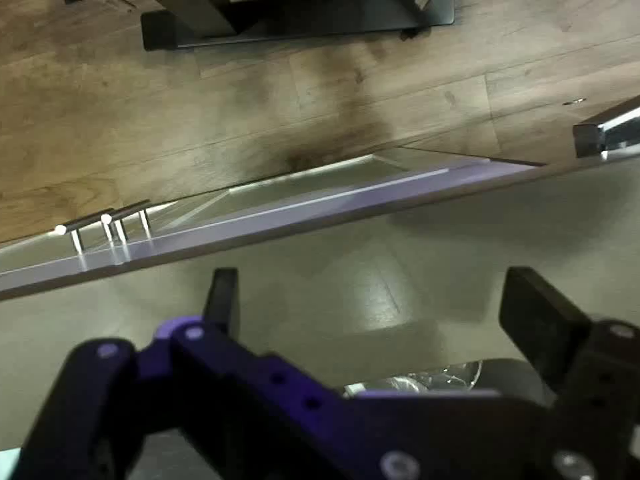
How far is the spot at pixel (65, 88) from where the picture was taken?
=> Approximately 1.3 m.
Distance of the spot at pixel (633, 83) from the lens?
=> Approximately 1.4 m.
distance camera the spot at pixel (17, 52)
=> Approximately 1.3 m.
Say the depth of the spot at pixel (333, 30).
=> Approximately 1.3 m.
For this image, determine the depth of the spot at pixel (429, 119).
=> Approximately 1.4 m.
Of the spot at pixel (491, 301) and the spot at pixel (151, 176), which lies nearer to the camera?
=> The spot at pixel (491, 301).
